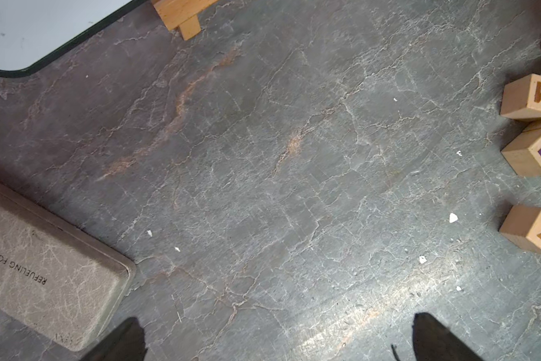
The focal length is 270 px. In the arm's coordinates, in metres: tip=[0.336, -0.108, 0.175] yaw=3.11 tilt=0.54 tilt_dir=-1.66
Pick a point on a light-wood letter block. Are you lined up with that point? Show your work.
Light-wood letter block: pixel (531, 95)
Going straight down, the gripper lands at: (272, 242)
Error right in the image ≈ 0.234 m
Error up in the image ≈ 0.126 m
Image right, in the arm's axes = (cos(yaw), sin(yaw)) = (cos(3.11), sin(3.11)) = (-1.000, 0.032)
Image up, in the arm's axes = (-sin(yaw), cos(yaw)) = (-0.032, -1.000)
Move = error right × image right + error up × image up = 0.234 × (-1.000, 0.032) + 0.126 × (-0.032, -1.000) = (-0.238, -0.119) m
Goal = tip + move = (0.336, -0.108) + (-0.238, -0.119) = (0.098, -0.227) m
Length of the move = √((-0.238)² + (-0.119)²) = 0.266 m
Lined up (within 0.02 m)? 0.266 ≥ 0.02, so no
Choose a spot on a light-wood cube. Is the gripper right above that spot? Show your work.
Light-wood cube: pixel (531, 228)
Going straight down, the gripper lands at: (272, 242)
Error right in the image ≈ 0.230 m
Error up in the image ≈ 0.014 m
Image right, in the arm's axes = (cos(yaw), sin(yaw)) = (cos(3.11), sin(3.11)) = (-1.000, 0.032)
Image up, in the arm's axes = (-sin(yaw), cos(yaw)) = (-0.032, -1.000)
Move = error right × image right + error up × image up = 0.230 × (-1.000, 0.032) + 0.014 × (-0.032, -1.000) = (-0.230, -0.007) m
Goal = tip + move = (0.336, -0.108) + (-0.230, -0.007) = (0.106, -0.115) m
Length of the move = √((-0.230)² + (-0.007)²) = 0.230 m
Lined up (within 0.02 m)? 0.230 ≥ 0.02, so no
